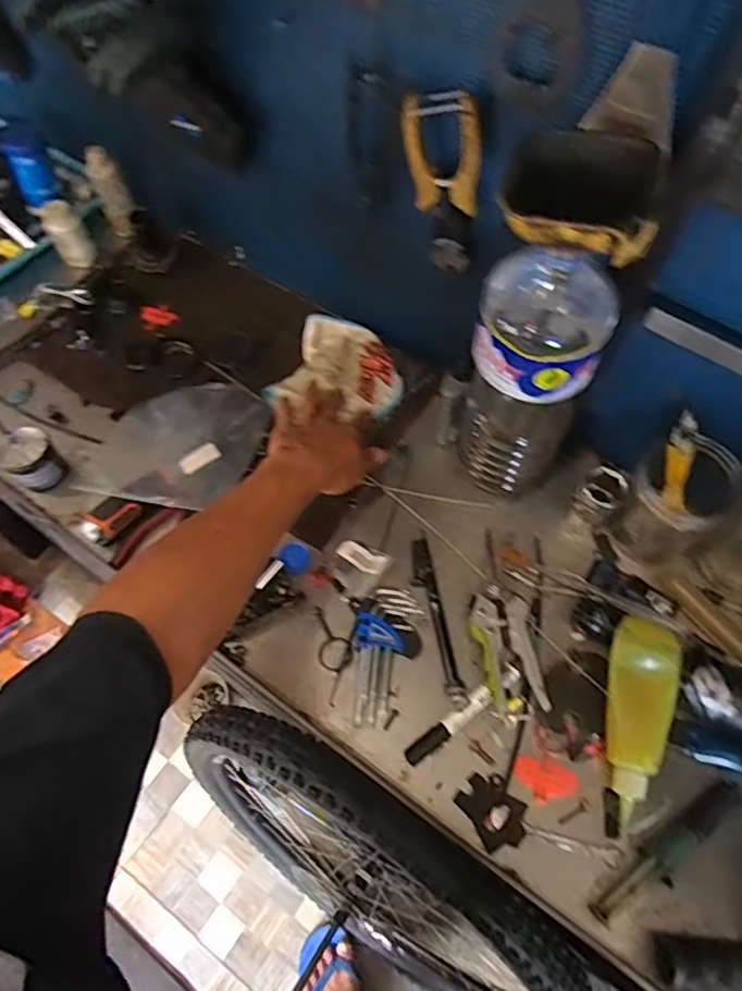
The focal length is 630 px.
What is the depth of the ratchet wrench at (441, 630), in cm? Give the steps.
Edges: (414, 539), (458, 703)
Physical size across the view ≈ 16.7 cm
Apparent size = √((458 − 414)² + (703 − 539)²) = 170 px
Depth = focal length × physical size / apparent size = 630 × 16.7 / 170 = 61.9 cm
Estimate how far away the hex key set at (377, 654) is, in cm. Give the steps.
Edges: (388, 588), (381, 728)
Physical size across the view ≈ 13.2 cm
Apparent size = √((388 − 381)² + (728 − 588)²) = 140 px
Depth = focal length × physical size / apparent size = 630 × 13.2 / 140 = 59.4 cm
